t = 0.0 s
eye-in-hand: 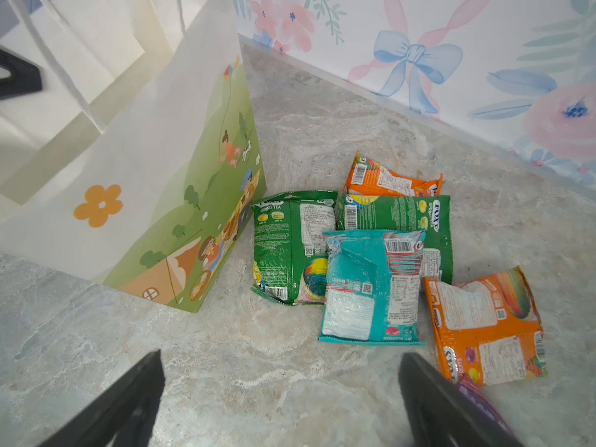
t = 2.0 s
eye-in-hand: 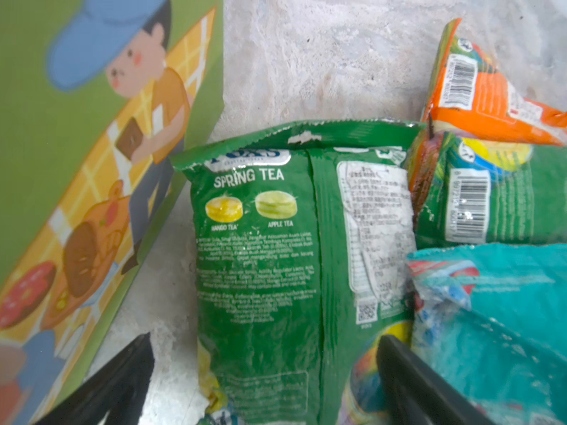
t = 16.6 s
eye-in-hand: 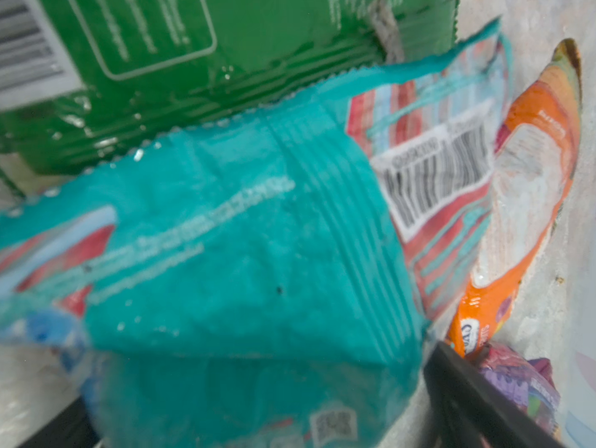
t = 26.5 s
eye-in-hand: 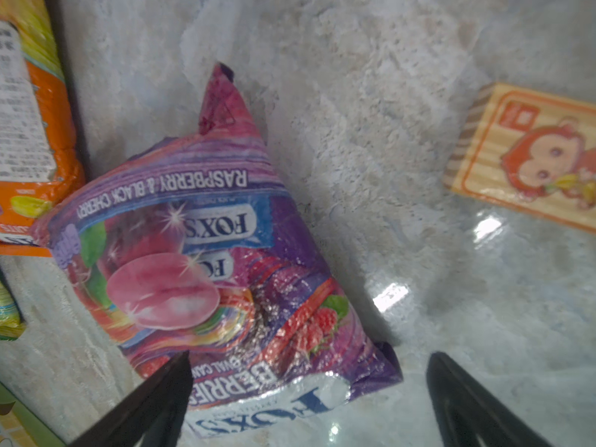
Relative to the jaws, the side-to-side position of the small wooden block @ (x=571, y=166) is 7.2 cm to the right.
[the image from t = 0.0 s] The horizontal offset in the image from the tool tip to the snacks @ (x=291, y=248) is 1.6 cm to the right.
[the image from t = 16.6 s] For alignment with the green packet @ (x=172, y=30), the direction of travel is left.
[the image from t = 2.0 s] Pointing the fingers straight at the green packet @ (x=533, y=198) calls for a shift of 14.2 cm to the right and 3.7 cm up.
